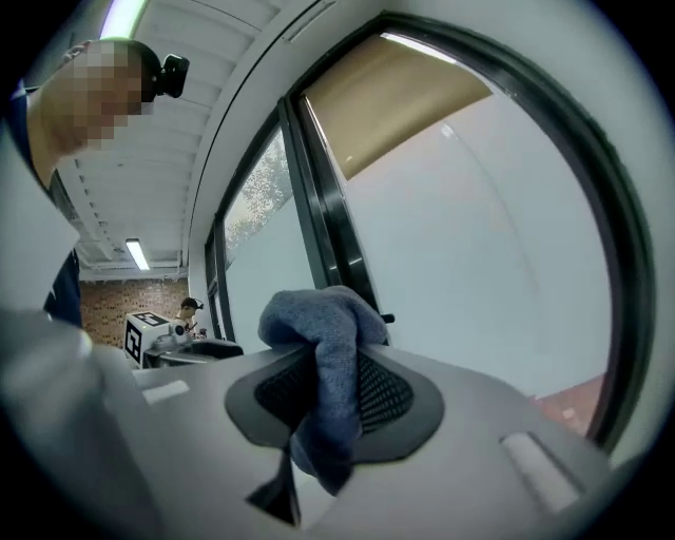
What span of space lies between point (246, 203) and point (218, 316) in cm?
172.8

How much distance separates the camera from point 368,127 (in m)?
0.455

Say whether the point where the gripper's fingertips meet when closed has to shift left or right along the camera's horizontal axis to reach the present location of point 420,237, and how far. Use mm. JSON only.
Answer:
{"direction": "right", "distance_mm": 235}

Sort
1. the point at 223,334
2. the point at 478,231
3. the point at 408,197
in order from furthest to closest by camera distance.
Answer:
the point at 223,334, the point at 408,197, the point at 478,231

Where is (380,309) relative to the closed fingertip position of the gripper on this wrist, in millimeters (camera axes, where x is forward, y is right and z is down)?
(371, 141, 88)

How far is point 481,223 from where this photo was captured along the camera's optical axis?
0.304 meters

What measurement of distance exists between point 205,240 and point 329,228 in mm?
2719

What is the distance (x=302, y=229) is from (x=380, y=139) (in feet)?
1.412

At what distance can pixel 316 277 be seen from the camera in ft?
1.854

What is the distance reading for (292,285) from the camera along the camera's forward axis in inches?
31.49

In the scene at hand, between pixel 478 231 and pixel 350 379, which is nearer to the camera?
pixel 350 379

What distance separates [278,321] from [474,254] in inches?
17.36

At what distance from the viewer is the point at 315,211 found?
57.9cm

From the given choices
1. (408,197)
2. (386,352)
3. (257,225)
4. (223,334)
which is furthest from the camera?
(223,334)

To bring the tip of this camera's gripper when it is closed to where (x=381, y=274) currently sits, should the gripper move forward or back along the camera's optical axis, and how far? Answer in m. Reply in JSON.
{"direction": "forward", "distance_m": 0.375}

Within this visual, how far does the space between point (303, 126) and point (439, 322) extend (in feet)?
3.426

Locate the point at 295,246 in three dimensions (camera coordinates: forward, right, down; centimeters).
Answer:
(77.4, -20.6, -9.0)

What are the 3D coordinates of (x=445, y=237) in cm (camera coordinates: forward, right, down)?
(36.3, 28.1, -6.9)

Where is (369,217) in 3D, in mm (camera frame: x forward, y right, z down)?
(496, 105, -151)

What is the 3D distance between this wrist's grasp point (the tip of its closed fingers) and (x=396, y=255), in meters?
0.396

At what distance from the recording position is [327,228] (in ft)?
1.816

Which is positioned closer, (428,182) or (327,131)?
(428,182)

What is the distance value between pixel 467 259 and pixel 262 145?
4.922 ft

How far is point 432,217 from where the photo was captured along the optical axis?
379 millimetres

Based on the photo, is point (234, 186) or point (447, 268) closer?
point (447, 268)

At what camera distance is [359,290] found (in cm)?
51.1

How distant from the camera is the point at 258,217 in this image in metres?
1.042
